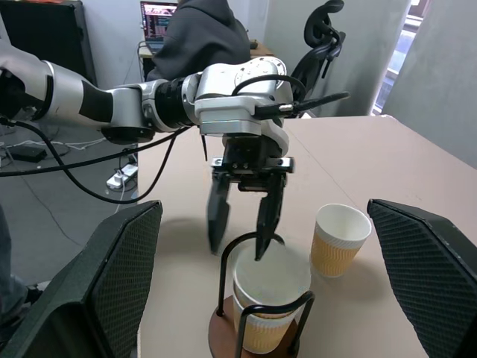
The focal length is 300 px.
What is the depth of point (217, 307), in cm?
35.1
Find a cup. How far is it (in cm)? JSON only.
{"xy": [343, 227], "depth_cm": 39.9}
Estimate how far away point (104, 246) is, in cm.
6.9
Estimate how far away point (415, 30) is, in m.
1.179
